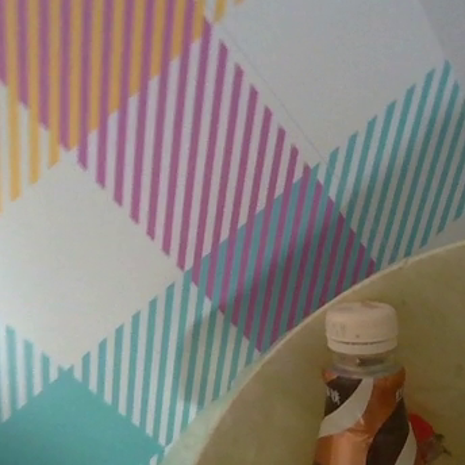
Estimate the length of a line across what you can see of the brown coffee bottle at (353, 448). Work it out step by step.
Physical size ≈ 4.7 cm
Edge pixels: (315, 448), (418, 448)
Size in the image = 418 − 315 = 103 px
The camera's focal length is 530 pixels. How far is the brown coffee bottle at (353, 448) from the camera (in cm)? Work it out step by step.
Distance from the camera = focal length × physical size / size in the image = 530 × 4.7 / 103 = 24.2 cm
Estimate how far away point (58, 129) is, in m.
0.243
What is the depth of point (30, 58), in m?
0.228
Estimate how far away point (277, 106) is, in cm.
26.1
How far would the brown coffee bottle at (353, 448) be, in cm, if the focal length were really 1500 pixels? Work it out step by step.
Distance from the camera = focal length × physical size / size in the image = 1500 × 4.7 / 103 = 68.4 cm
